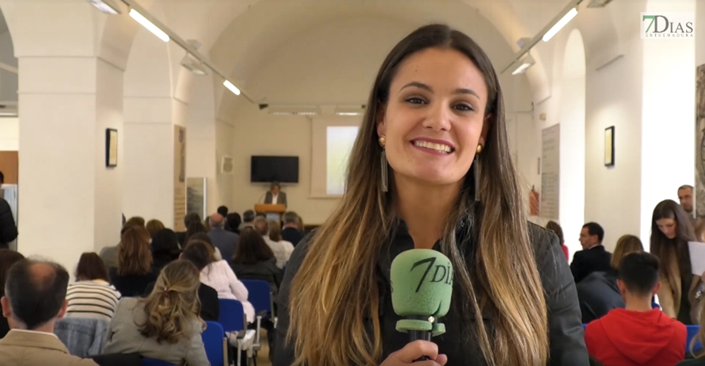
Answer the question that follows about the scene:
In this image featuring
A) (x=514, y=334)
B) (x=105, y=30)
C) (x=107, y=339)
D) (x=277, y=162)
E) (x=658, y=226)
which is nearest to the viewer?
(x=514, y=334)

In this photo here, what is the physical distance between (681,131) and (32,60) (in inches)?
303

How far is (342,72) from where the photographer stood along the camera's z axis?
22.8 metres

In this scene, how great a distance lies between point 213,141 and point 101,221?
916cm

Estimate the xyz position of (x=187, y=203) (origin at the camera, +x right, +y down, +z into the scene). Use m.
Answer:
(-3.42, 0.43, 17.50)

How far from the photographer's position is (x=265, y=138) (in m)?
23.2

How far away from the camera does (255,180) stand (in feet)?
74.7

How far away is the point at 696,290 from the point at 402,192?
15.0 ft

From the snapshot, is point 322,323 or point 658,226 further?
point 658,226

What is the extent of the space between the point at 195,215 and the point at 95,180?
4.93 ft

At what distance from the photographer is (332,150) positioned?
23.2 m

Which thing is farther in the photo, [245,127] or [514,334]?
[245,127]

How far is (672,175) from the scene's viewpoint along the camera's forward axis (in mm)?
9562

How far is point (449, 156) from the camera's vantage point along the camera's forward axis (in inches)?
69.8

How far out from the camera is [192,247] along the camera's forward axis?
6.80 meters

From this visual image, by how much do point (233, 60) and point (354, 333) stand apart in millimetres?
17787

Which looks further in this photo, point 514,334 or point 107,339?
point 107,339

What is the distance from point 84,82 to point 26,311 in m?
7.02

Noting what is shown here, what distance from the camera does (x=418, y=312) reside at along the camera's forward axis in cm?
154

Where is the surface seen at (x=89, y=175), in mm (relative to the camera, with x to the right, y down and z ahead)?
(-3221, -89, 10344)

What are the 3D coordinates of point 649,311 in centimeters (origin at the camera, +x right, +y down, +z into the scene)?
(157, 68, 447)

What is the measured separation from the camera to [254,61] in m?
21.5

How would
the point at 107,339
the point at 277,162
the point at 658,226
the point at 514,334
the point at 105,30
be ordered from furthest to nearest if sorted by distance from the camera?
the point at 277,162 → the point at 105,30 → the point at 658,226 → the point at 107,339 → the point at 514,334
